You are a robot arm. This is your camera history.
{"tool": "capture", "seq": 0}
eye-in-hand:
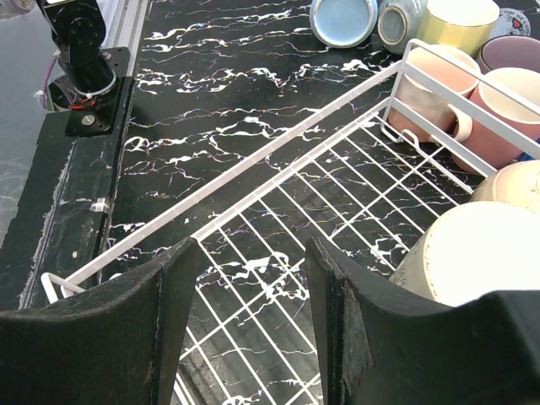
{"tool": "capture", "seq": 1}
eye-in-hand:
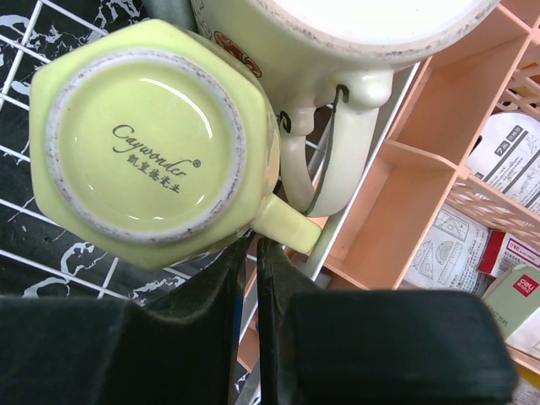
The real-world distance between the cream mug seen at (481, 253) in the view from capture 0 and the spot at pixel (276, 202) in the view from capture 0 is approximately 24 centimeters.
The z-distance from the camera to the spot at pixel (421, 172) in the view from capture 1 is 20 centimeters.
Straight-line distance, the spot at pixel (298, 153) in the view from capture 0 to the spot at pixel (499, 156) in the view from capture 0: 23 centimeters.
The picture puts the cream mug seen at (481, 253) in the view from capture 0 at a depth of 20 centimeters.
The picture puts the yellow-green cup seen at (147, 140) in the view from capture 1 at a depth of 8 centimeters.
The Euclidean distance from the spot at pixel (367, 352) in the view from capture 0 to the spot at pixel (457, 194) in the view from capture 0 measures 39 centimeters.
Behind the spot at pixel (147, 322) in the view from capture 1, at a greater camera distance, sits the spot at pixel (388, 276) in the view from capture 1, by 15 centimeters.
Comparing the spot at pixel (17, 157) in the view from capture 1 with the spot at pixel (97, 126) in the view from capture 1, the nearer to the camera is the spot at pixel (97, 126) in the view from capture 1.
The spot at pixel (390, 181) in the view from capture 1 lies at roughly 23 centimeters from the camera.
